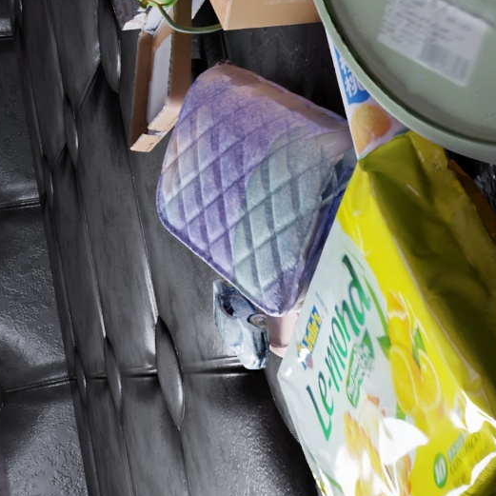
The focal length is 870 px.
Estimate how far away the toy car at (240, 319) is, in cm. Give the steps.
Edge pixels: (212, 289), (267, 356)
True size: about 7.7 cm
Size in the image = sqrt((267 - 212)^2 + (356 - 289)^2) = 87 px
Depth = focal length * true size / size in the image = 870 * 7.7 / 87 = 77.0 cm
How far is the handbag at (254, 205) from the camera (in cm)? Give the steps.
Edge pixels: (285, 88), (216, 272)
True size: about 13.8 cm
Size in the image = sqrt((285 - 216)^2 + (272 - 88)^2) = 197 px
Depth = focal length * true size / size in the image = 870 * 13.8 / 197 = 60.9 cm
